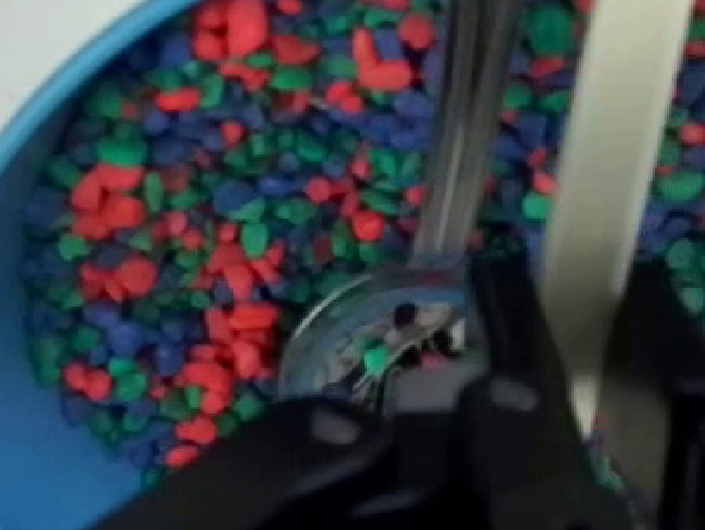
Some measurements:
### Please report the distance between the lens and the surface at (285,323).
around 23.9 centimetres

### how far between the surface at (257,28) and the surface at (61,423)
around 8.9 centimetres

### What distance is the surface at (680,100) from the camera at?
around 20.4 centimetres

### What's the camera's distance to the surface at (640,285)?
around 16.4 centimetres

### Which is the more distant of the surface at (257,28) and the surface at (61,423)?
the surface at (61,423)

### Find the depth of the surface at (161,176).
around 20.5 centimetres

